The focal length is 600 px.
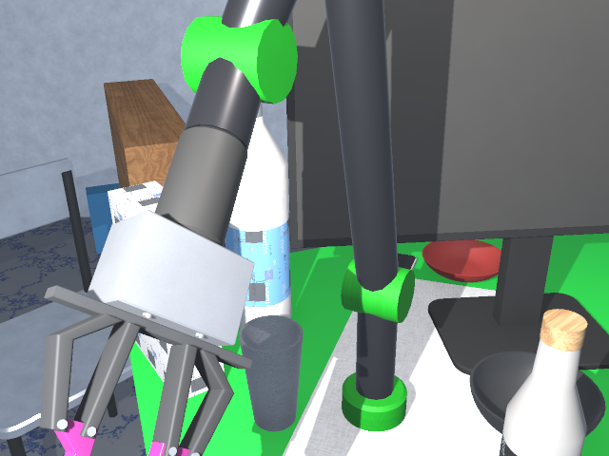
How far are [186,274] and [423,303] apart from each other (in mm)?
623

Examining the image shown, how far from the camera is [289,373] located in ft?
2.071

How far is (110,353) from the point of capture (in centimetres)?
31.1

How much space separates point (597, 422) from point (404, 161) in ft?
1.109

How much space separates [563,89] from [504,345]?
0.326m

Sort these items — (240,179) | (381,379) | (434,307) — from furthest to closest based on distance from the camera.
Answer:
(434,307), (381,379), (240,179)

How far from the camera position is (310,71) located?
65.0 centimetres

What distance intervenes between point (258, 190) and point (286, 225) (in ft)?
0.250

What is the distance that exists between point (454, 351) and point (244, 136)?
505 millimetres

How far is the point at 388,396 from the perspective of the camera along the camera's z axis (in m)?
0.660

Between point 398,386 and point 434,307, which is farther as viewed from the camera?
point 434,307

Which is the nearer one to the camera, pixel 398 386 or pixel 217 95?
pixel 217 95

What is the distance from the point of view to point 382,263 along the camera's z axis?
0.572 meters

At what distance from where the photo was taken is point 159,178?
1545 mm

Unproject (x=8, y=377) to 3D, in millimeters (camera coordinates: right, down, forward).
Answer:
(-677, 342, 1368)

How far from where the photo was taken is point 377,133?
487mm

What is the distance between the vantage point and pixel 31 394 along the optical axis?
1314 mm

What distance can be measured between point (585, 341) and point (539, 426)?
0.380 metres

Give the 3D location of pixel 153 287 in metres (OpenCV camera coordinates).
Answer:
(-0.079, 0.031, 0.315)

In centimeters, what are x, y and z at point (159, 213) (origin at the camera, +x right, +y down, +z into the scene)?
(-8.4, -0.9, 34.8)

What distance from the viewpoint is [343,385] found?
2.237 feet

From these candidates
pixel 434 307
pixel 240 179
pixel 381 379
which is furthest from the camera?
pixel 434 307
